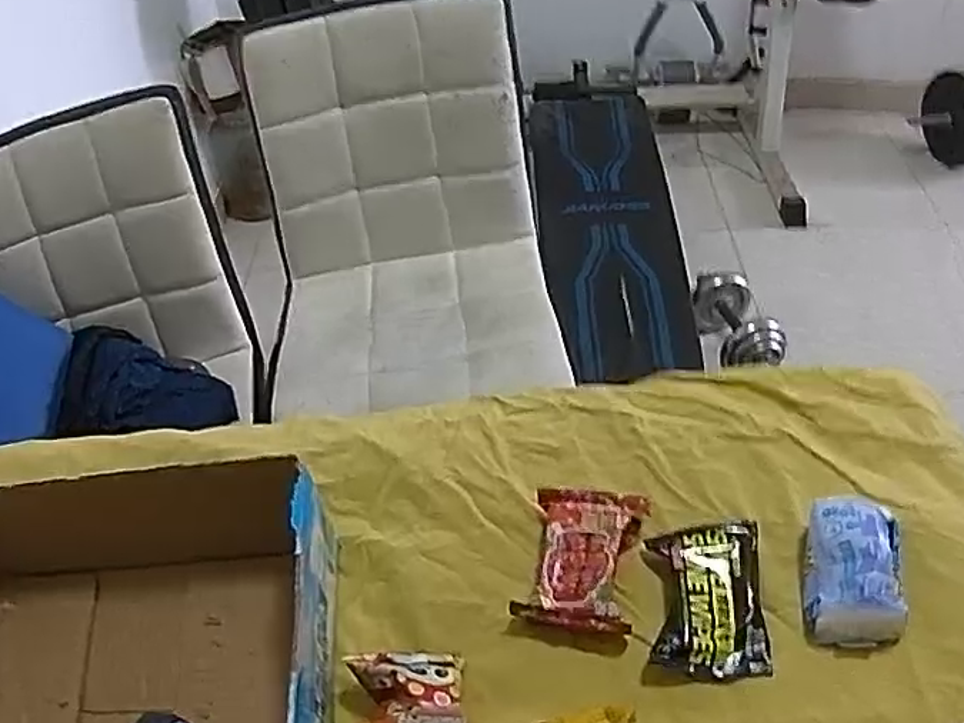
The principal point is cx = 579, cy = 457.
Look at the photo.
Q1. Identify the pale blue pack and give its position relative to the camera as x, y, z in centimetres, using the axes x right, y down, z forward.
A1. (19.1, 7.1, 57.0)

